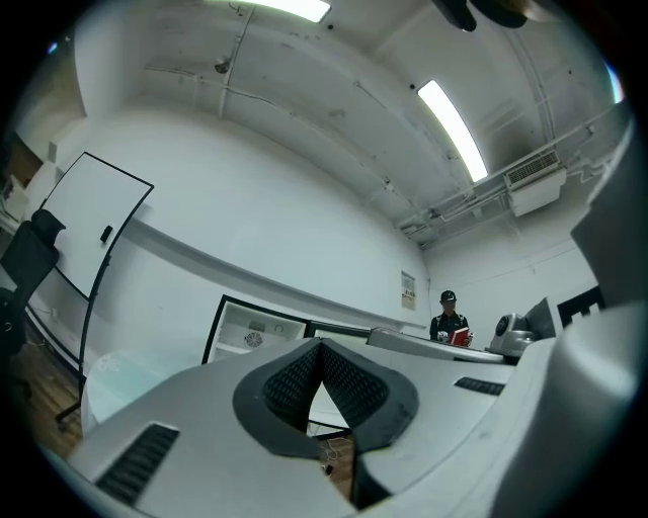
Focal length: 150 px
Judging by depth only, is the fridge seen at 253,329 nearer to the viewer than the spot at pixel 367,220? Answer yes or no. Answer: yes
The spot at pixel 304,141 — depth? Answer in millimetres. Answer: 1565 mm
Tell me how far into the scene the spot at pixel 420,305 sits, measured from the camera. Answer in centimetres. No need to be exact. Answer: 211 cm
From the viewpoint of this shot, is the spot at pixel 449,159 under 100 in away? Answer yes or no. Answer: yes
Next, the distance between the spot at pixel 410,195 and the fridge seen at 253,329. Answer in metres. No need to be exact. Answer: 2.51 m
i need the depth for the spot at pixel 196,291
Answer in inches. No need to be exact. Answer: 36 in
